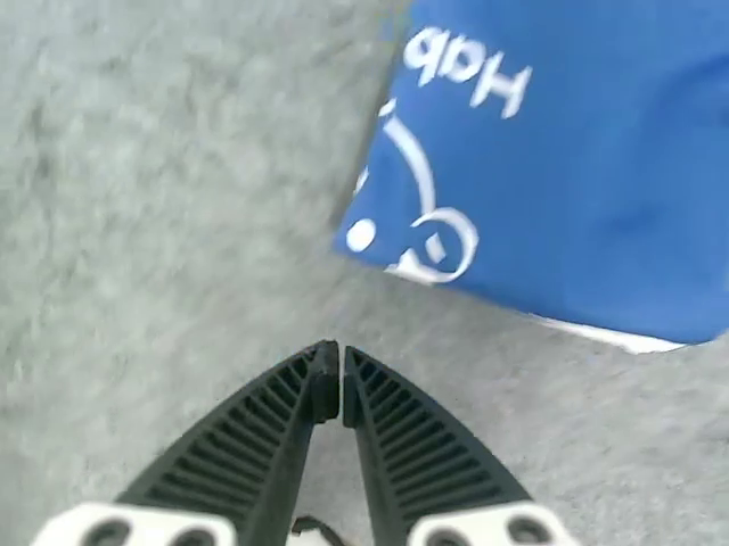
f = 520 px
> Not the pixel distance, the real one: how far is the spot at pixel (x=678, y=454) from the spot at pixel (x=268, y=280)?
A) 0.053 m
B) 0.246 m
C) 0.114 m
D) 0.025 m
B
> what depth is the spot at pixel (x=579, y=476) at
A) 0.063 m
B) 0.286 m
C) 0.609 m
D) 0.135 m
B
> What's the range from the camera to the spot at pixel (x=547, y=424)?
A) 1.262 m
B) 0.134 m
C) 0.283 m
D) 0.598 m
C
